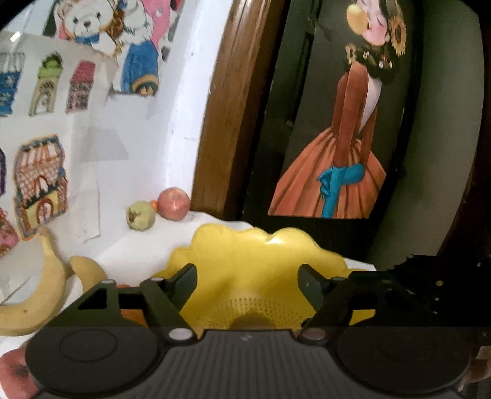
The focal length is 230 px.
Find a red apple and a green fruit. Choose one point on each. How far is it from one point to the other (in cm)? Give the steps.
Red apple: pixel (172, 201), depth ≈ 41.4 cm
Green fruit: pixel (140, 215), depth ≈ 35.8 cm
Difference in the image plane ≈ 4.8 cm
Depth difference = 41.4 - 35.8 = 5.6 cm
Straight-line distance = √(difference in the image plane² + depth difference²) = √(4.8² + 5.6²) = 7.4 cm
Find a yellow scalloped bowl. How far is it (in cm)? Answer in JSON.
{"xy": [248, 270], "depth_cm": 26.0}
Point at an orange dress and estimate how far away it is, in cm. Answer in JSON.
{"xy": [338, 146], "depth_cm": 75.3}
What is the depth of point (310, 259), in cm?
25.8
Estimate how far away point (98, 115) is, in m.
0.227
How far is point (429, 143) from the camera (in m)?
0.938
